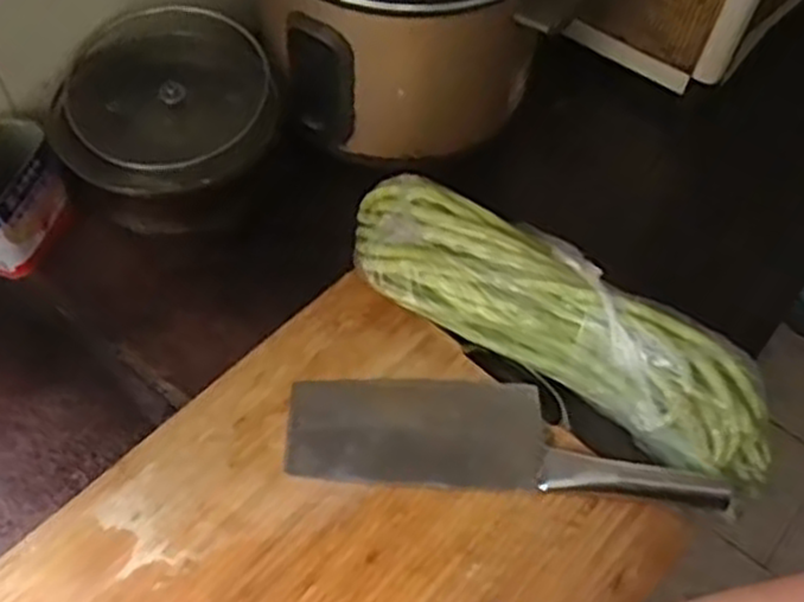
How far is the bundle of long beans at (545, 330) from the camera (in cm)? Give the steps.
Edges: (360, 201), (770, 452)
True span ≈ 36.4 cm
Span in the image = √((770 − 360)² + (452 − 201)²) = 481 px
Focal length ≈ 840 px
Depth = focal length × true span / span in the image = 840 × 36.4 / 481 = 63.6 cm
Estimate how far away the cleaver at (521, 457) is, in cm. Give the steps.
Edges: (283, 457), (732, 489)
True span ≈ 32.6 cm
Span in the image = √((732 − 283)² + (489 − 457)²) = 450 px
Depth = focal length × true span / span in the image = 840 × 32.6 / 450 = 60.9 cm
